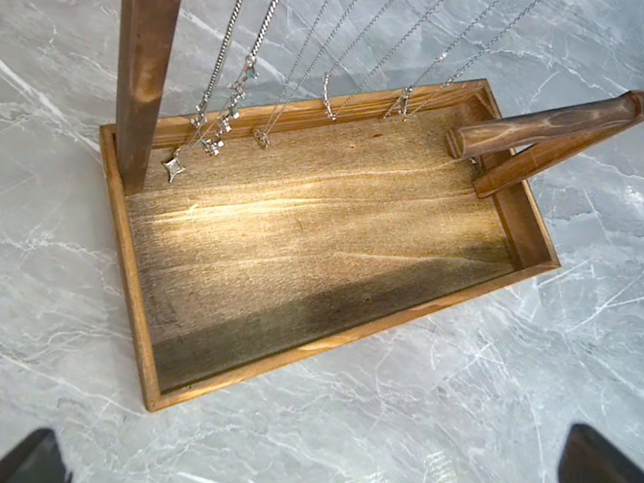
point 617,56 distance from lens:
54 cm
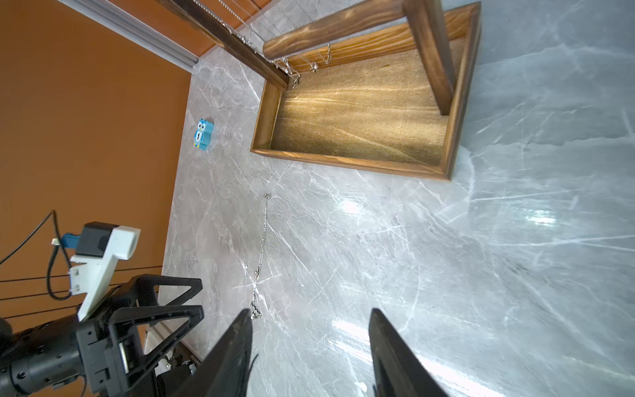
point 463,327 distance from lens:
21 cm
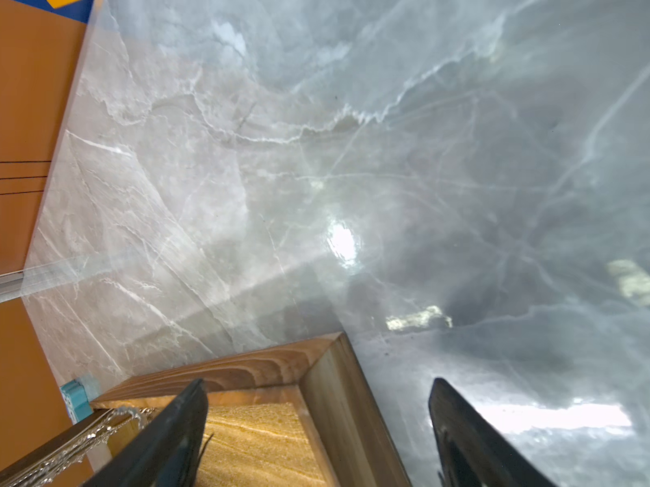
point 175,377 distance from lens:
20 cm
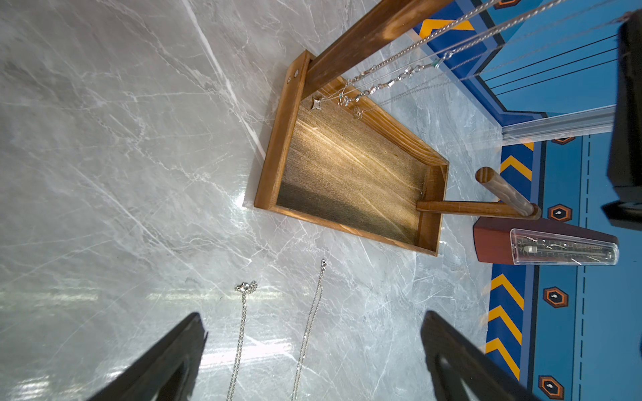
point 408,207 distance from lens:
37 cm
